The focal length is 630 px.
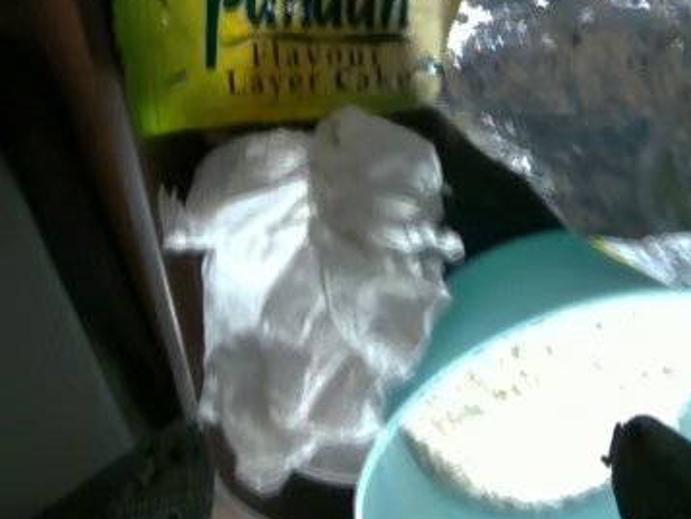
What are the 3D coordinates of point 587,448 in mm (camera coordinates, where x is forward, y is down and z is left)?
(187, 57, -73)

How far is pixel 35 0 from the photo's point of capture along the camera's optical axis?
13.0 cm

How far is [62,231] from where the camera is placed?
0.519 ft

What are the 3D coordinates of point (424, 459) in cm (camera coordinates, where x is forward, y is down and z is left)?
(19.2, 6.1, -2.4)

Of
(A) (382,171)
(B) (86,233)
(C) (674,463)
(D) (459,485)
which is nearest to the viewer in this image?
(C) (674,463)

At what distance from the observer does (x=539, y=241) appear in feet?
0.51

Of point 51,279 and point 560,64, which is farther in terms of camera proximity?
point 51,279

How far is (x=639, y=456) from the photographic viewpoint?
0.09 metres

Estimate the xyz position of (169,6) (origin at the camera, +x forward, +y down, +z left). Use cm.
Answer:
(12.0, -4.8, 3.3)

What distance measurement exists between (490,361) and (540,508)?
0.06 meters

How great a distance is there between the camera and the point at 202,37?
0.407 ft

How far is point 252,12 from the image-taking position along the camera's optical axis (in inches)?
4.92

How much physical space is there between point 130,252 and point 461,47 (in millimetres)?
94

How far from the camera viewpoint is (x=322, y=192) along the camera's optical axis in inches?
4.30

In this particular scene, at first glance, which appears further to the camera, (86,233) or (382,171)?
(86,233)

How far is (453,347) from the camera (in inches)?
5.09

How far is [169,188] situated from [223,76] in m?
0.03

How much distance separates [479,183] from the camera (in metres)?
0.15

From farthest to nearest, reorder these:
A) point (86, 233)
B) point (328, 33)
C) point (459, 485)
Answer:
point (459, 485) > point (86, 233) > point (328, 33)

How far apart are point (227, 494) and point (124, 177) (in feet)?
0.34

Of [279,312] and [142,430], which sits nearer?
[279,312]

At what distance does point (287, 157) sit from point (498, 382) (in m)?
0.10

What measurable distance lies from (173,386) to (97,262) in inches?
1.55
